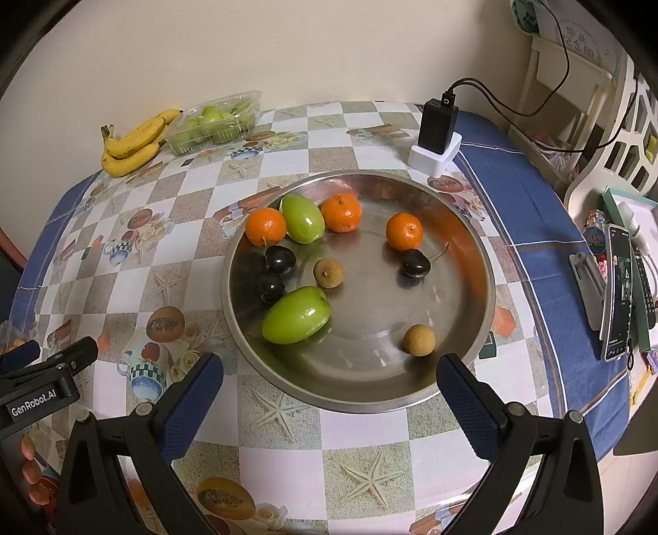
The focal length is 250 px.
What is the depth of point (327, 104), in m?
0.419
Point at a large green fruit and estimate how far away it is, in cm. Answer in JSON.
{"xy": [300, 312], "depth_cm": 18.5}
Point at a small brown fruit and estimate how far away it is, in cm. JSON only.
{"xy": [327, 272], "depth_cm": 21.1}
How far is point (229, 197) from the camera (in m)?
0.297
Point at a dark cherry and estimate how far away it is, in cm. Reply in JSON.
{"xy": [416, 266], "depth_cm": 21.2}
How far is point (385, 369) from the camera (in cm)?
19.0
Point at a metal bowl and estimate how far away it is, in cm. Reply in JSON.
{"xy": [353, 366], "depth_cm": 19.3}
